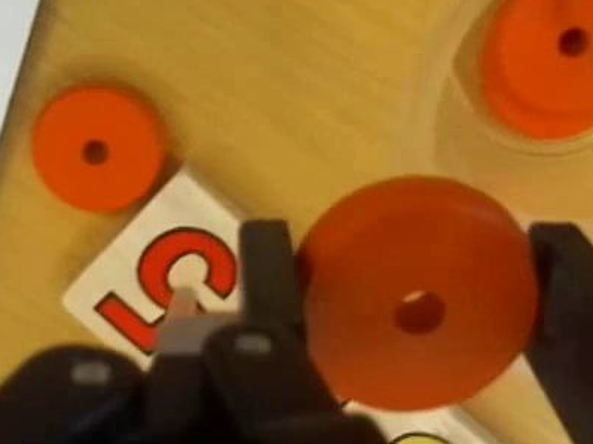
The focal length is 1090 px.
(1) is the spot at x=135, y=262 more distant from the lens than the orange disc near x=419, y=233
Solution: yes
(2) is the spot at x=514, y=268 more distant from the lens than the spot at x=393, y=33
Solution: no
(3) is the spot at x=143, y=358 more distant from the lens than the spot at x=238, y=434
Solution: yes
(4) Give me the range from the camera to the spot at x=418, y=104. Reply in plain English.
Solution: Roughly 29.8 cm.
